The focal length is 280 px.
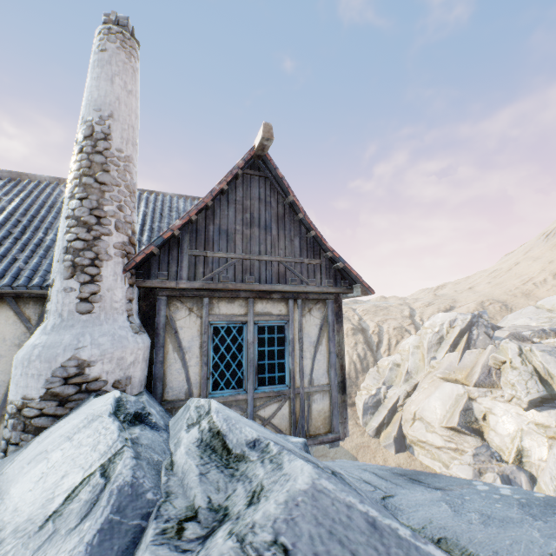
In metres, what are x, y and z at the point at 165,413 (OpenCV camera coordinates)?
(-1.75, 2.12, 4.33)

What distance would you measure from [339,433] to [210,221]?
5.00m

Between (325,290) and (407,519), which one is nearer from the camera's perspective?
(407,519)

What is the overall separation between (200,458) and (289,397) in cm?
355

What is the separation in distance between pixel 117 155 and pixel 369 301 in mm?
74339

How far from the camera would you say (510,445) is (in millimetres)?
18734

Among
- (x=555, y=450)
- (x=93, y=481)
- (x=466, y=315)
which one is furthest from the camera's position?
(x=466, y=315)

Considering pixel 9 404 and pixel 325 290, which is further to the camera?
pixel 325 290

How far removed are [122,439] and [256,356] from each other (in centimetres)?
335

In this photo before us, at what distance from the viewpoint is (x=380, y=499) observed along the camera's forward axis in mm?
3516

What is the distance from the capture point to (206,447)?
7.60 ft

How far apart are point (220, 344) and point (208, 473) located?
3.24m

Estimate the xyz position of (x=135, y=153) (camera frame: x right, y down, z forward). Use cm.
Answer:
(-254, -223, 498)

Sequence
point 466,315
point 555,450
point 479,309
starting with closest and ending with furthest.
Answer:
point 555,450 → point 466,315 → point 479,309

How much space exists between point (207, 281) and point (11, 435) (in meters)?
3.21

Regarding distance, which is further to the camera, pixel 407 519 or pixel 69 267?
pixel 69 267

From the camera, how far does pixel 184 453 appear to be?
2256 millimetres

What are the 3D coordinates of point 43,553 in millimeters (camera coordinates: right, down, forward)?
(-1353, 1588, 1601)

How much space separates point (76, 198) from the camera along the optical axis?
426 centimetres

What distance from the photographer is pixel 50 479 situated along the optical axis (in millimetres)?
2115

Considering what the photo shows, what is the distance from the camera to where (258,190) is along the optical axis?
578 centimetres

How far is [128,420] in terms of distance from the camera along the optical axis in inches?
117

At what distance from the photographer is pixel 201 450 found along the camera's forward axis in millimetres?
2281
